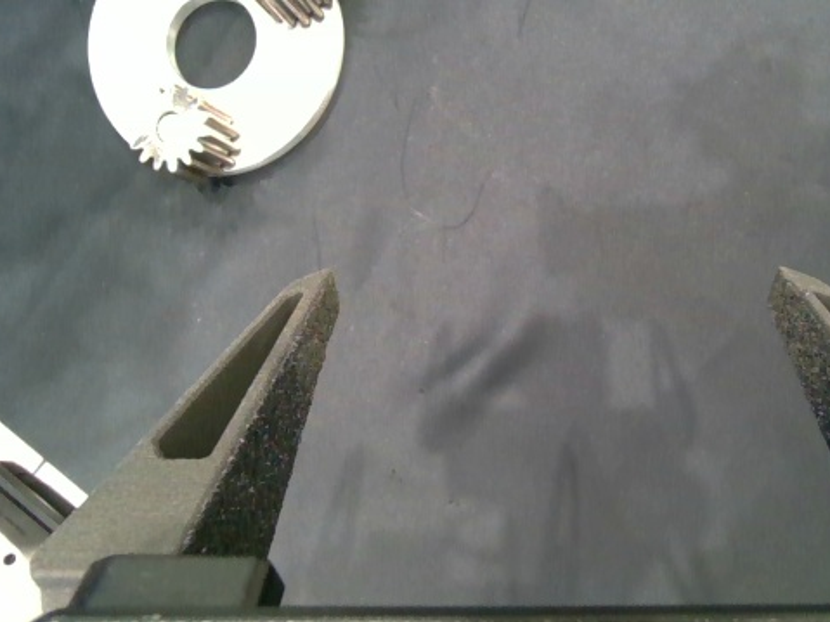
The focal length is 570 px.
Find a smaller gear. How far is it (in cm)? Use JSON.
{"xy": [191, 137], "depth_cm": 28.1}
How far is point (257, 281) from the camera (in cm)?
29.5
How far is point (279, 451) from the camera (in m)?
0.095
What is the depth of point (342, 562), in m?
0.287
